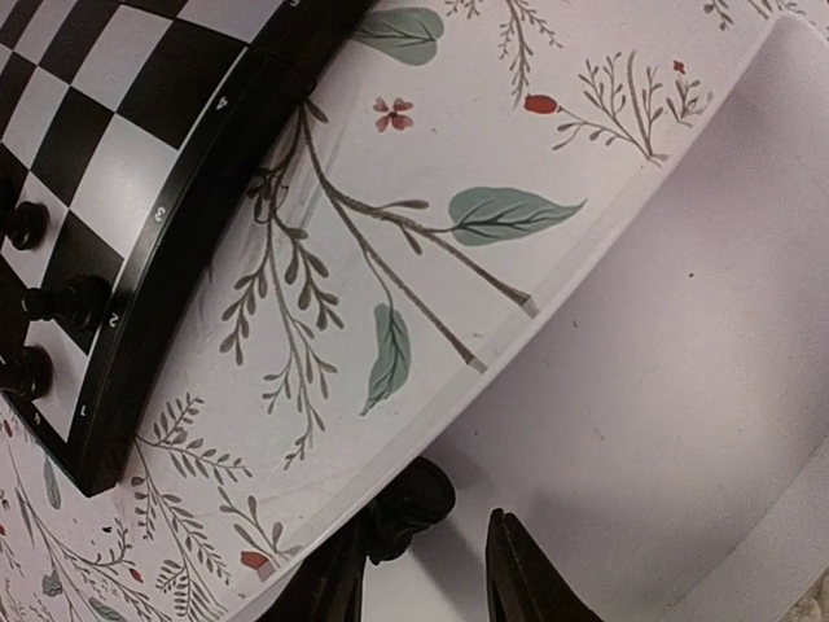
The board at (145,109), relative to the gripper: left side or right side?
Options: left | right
left
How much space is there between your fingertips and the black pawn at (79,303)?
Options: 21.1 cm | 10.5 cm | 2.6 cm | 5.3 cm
10.5 cm
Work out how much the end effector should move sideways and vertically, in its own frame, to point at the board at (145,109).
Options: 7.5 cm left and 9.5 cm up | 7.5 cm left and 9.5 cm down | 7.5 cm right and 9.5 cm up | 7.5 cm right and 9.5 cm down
7.5 cm left and 9.5 cm up
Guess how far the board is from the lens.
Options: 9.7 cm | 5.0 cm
9.7 cm
